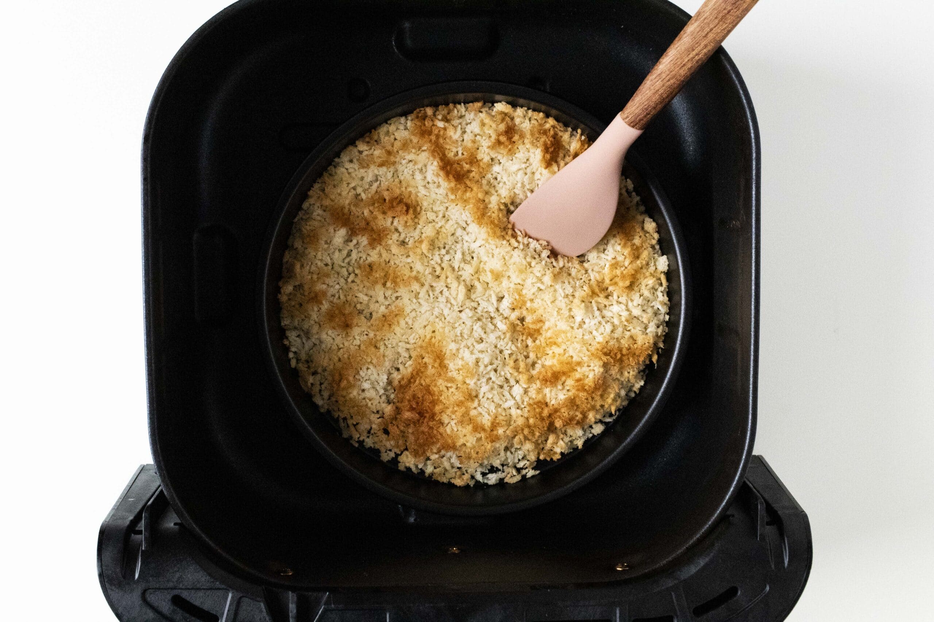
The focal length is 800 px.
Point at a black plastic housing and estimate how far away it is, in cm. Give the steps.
Position in the image: (686, 590)
Edge pixels: (98, 574), (810, 568)
Size in the image = sqrt((810 - 98)^2 + (574 - 568)^2) = 712 px
True size ≈ 27.6 cm
Distance from the camera = focal length * true size / size in the image = 800 * 27.6 / 712 = 31.0 cm
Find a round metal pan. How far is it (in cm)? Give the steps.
Position in the image: (550, 471)
Edge pixels: (344, 123), (572, 489)
Size in the image = sqrt((572 - 344)^2 + (489 - 123)^2) = 431 px
True size ≈ 17.9 cm
Distance from the camera = focal length * true size / size in the image = 800 * 17.9 / 431 = 33.2 cm
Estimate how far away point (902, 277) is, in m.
0.376
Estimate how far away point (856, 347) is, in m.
0.378
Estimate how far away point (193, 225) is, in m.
0.337
